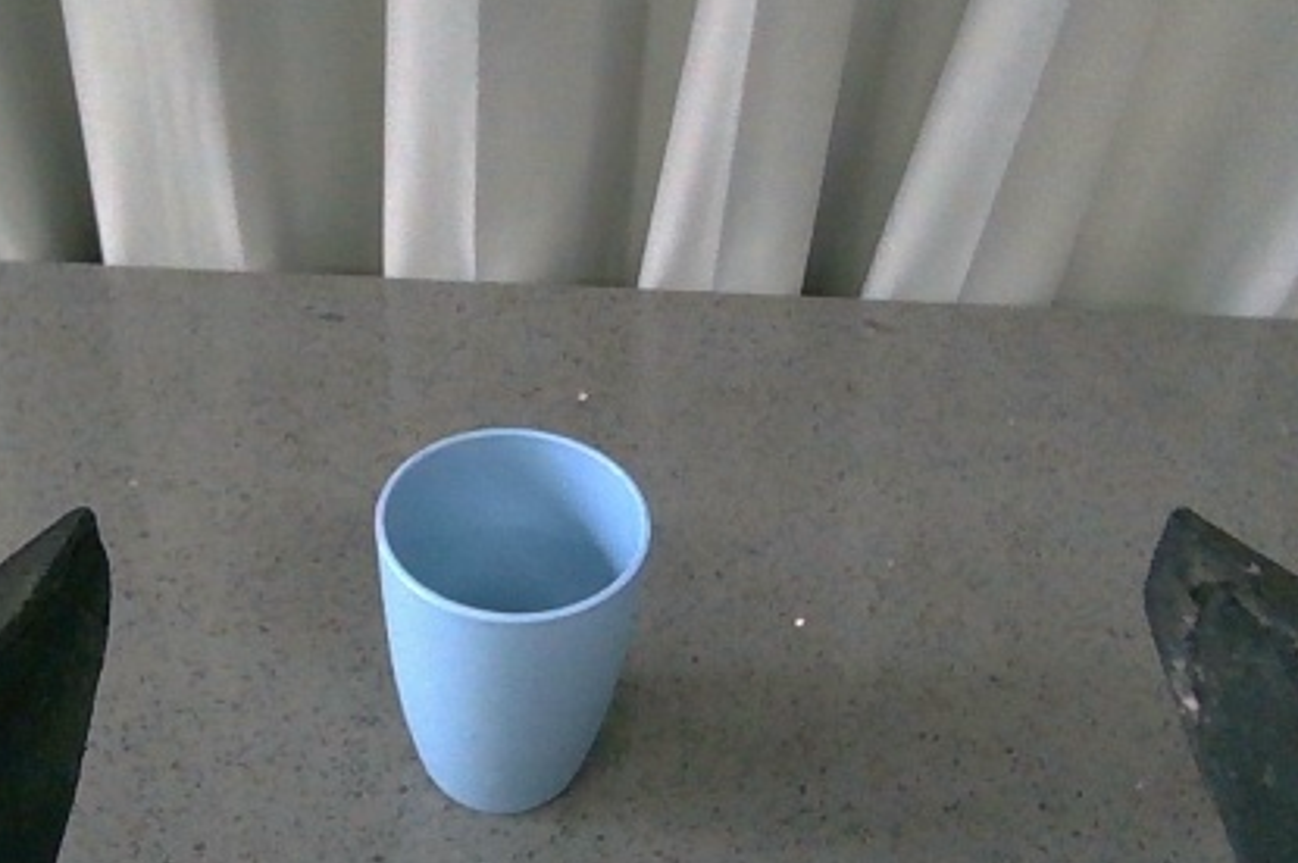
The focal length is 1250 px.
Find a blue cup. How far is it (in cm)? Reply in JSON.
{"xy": [508, 620], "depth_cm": 31.9}
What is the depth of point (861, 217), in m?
0.646
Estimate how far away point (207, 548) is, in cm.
48.5
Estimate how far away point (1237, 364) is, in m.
0.609
